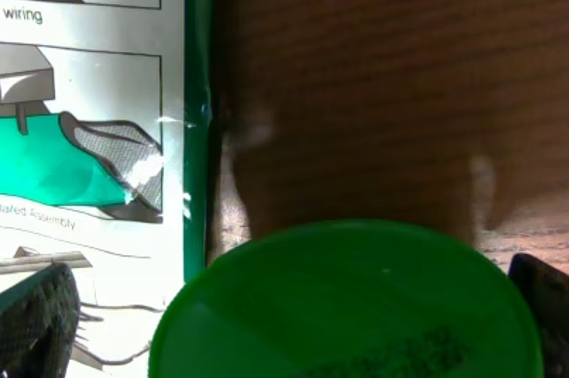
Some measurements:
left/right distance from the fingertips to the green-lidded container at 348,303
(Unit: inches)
right by 0.5 inches

